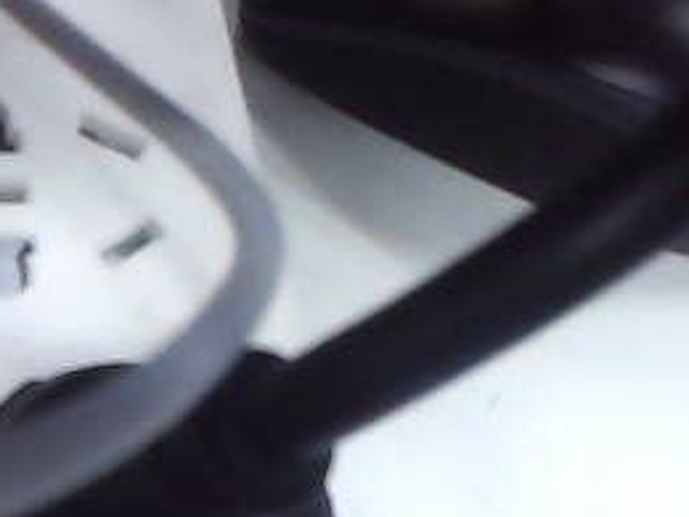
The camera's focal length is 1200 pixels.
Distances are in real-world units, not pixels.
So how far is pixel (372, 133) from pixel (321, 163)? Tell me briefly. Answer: Around 12mm, point to point.
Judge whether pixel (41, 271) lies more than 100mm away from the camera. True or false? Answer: true
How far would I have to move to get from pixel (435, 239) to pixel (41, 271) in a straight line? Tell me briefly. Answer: Approximately 73mm.
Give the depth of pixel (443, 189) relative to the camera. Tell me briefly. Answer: Somewhere near 196mm.
